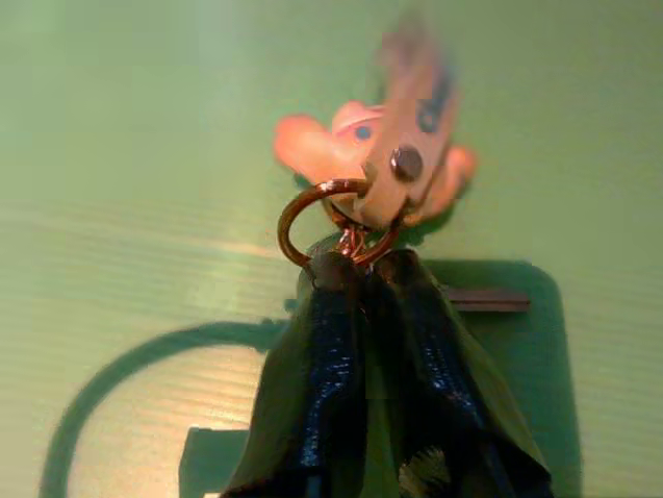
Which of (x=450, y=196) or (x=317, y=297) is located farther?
(x=450, y=196)

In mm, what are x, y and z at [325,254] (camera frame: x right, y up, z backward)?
(-2, -1, -104)

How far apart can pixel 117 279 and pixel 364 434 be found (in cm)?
8.0

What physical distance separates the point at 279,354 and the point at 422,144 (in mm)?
64

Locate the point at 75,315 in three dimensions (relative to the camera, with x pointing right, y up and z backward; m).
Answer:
(-0.067, -0.017, -0.110)

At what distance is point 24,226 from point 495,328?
13.0 cm

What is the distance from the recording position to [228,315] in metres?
0.110

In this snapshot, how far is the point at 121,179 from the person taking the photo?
12.1 cm

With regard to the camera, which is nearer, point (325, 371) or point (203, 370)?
point (325, 371)

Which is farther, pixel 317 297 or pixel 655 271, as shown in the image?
pixel 655 271

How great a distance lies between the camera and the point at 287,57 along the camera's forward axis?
13.5 cm

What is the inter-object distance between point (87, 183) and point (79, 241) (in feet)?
0.057

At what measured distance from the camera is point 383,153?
0.332 feet

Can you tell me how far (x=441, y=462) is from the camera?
0.062 m

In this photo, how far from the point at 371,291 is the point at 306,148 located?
0.138 feet

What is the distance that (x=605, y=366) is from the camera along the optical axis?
0.100 metres

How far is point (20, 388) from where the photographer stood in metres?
0.103

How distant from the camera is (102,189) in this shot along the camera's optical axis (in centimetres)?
12.1

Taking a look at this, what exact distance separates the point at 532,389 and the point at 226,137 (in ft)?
0.349

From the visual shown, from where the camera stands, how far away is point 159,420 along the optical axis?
0.101 meters

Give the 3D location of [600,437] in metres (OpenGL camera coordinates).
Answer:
(0.060, -0.042, -0.095)
